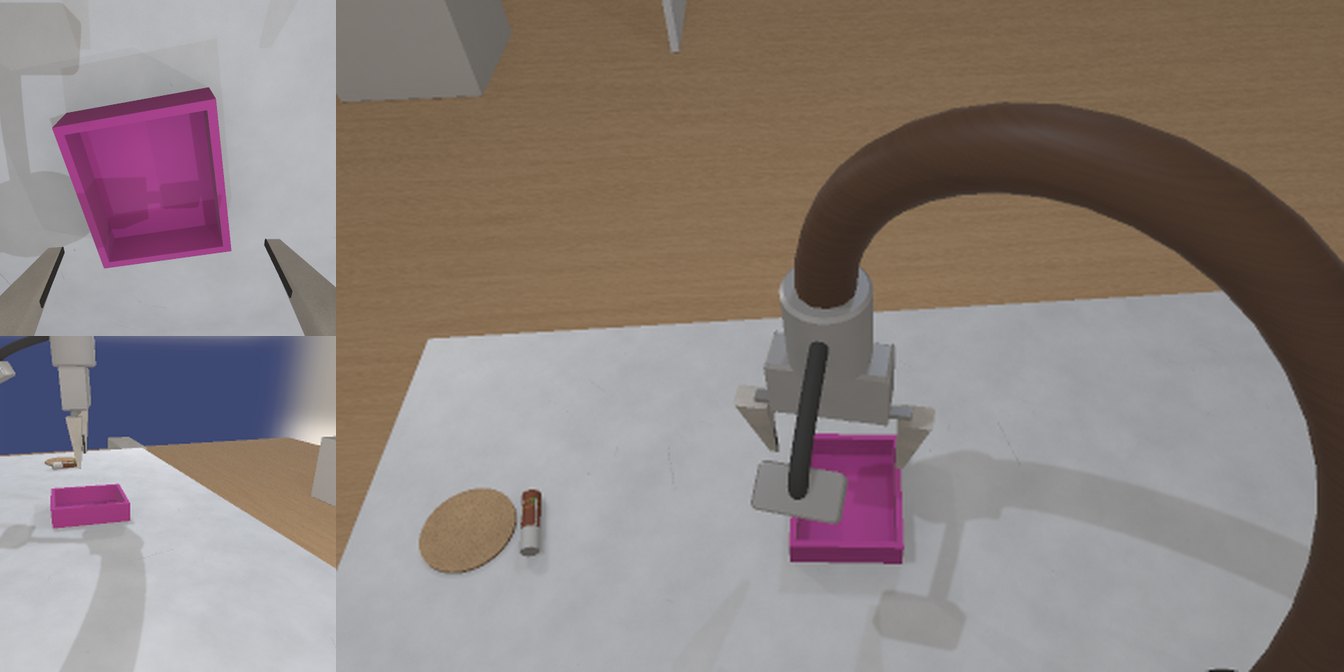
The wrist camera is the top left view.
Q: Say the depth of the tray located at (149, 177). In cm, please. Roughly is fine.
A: 25 centimetres
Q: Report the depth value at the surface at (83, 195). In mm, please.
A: 220 millimetres
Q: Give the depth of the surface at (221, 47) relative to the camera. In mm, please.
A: 206 millimetres
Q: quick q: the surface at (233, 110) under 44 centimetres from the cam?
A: yes
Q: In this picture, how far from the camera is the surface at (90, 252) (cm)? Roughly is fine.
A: 29 centimetres
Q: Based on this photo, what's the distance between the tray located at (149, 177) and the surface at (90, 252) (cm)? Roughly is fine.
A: 10 centimetres
